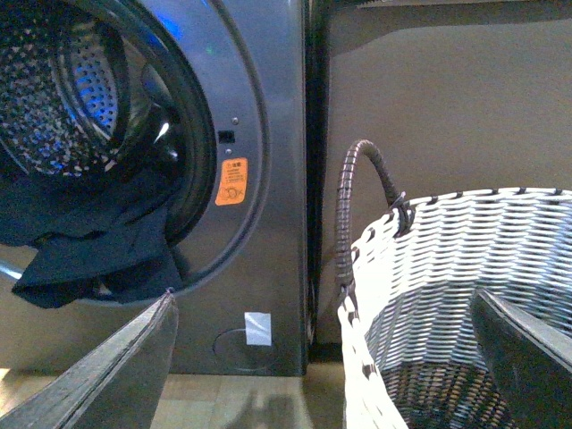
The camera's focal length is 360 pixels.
| front-most of the woven white-and-grey basket at pixel 464,251, the clothes at pixel 88,242 | The woven white-and-grey basket. |
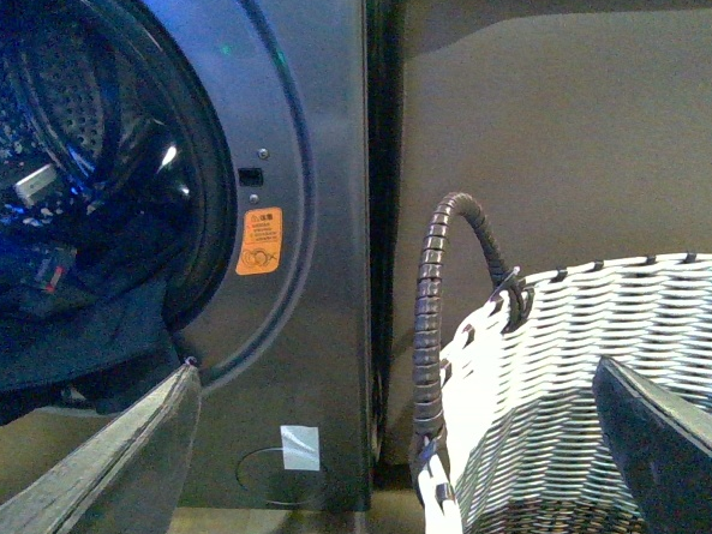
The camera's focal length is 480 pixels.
| front-most of the point at 509,429, the dark handle at pixel 436,297 | The dark handle at pixel 436,297. |
